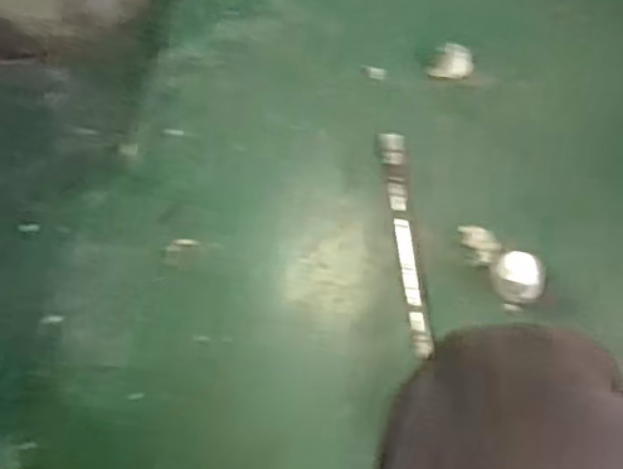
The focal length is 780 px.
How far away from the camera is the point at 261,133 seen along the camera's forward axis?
85.7 cm

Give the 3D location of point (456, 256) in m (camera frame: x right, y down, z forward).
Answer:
(0.147, 0.022, 0.770)

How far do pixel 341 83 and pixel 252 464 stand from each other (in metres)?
0.408

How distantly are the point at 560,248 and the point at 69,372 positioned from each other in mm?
519

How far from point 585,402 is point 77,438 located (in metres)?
0.553

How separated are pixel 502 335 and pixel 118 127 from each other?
542 millimetres

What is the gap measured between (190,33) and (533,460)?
617 mm

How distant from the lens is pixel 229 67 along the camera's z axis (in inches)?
34.31

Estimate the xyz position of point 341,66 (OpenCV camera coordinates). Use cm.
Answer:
(3.5, -17.7, 84.4)

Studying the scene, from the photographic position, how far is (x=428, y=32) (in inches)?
32.72

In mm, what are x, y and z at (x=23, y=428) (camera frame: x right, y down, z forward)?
(-295, 203, 845)

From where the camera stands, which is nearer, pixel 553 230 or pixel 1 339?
pixel 553 230

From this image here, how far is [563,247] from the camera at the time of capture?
738mm

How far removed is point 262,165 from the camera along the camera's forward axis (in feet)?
2.783

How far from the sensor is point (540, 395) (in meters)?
0.454

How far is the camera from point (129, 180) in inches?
34.43

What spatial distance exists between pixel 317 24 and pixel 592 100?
0.993 feet

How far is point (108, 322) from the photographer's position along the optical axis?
0.845m

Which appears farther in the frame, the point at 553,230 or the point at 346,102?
the point at 346,102

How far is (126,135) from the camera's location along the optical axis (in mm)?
879
